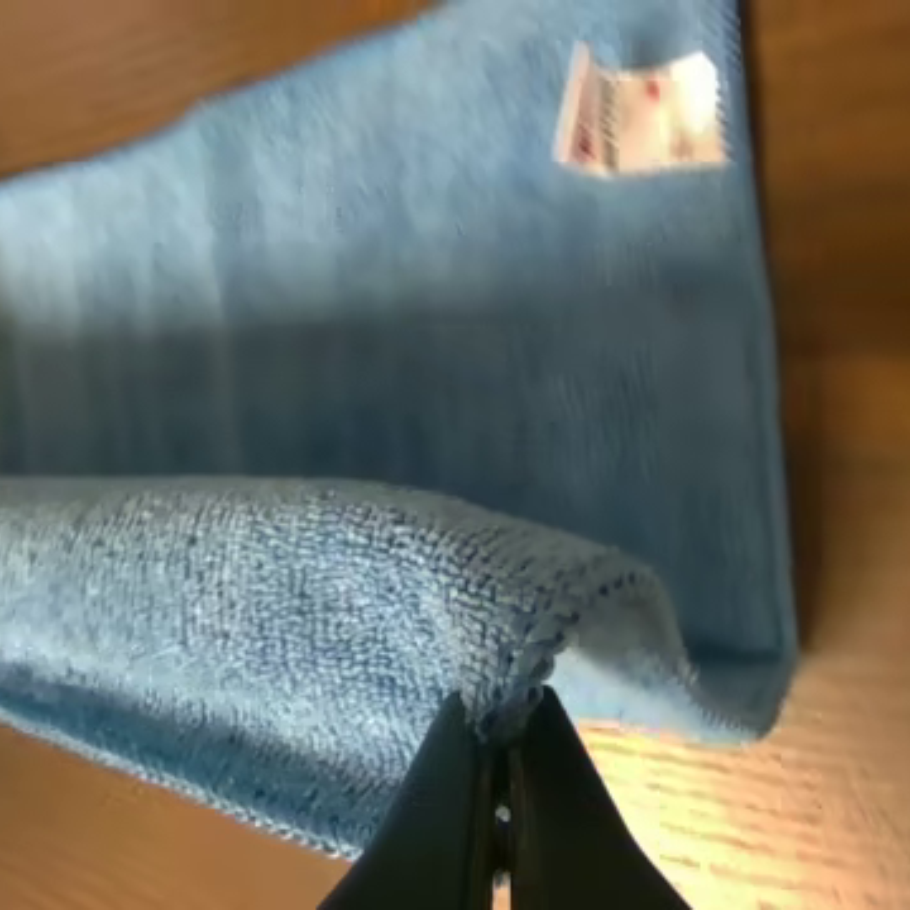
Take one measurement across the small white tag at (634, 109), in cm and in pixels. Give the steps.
Actual size ≈ 3.3 cm
Edges: (562, 109), (721, 109)
Apparent size = 721 - 562 = 159 px
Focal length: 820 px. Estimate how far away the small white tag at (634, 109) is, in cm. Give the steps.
Distance = focal length × actual size / apparent size = 820 × 3.3 / 159 = 17.0 cm
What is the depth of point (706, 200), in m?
0.159
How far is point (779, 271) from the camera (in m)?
0.154
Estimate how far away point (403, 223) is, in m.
0.196
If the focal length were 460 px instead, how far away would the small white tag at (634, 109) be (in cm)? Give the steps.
Distance = focal length × actual size / apparent size = 460 × 3.3 / 159 = 9.5 cm
